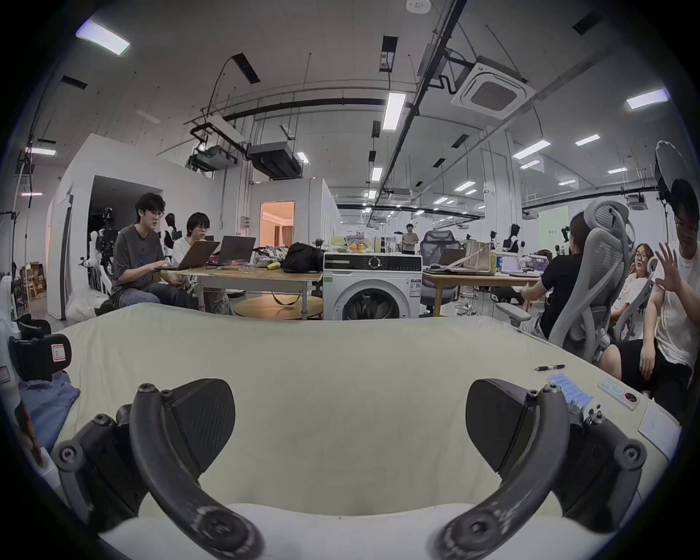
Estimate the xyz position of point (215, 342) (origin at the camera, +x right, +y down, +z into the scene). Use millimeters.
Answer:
(-431, 201, 557)

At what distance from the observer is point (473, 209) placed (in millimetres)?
7096

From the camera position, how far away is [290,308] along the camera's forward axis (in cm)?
151.8

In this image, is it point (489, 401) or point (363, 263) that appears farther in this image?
point (363, 263)

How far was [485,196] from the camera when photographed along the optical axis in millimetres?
5422

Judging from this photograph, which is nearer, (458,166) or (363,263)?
(363,263)

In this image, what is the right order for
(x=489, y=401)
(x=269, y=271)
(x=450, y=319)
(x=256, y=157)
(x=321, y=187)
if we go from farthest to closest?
(x=321, y=187) > (x=256, y=157) > (x=269, y=271) > (x=450, y=319) > (x=489, y=401)

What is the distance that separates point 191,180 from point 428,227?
26.386 ft

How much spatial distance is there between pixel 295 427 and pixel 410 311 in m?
1.049

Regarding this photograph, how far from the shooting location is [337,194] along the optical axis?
7.795m

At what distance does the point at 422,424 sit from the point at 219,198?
6810 mm

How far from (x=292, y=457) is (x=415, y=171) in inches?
359.55

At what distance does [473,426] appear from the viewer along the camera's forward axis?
76mm

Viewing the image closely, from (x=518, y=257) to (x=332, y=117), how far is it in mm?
6329

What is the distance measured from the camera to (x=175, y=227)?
272.3 cm

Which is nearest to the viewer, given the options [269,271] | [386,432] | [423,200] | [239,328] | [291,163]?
[386,432]

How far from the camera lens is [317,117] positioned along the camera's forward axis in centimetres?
500.5

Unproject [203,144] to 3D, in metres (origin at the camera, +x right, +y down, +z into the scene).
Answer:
(-3.765, -3.475, 3.686)

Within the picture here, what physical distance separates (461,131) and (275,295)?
752.1 centimetres

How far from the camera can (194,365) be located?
15.81 inches

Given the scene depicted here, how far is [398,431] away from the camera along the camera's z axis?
0.274 m

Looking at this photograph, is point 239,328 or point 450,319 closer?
point 239,328

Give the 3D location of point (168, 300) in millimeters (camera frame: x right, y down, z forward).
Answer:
(-1275, 140, 1090)
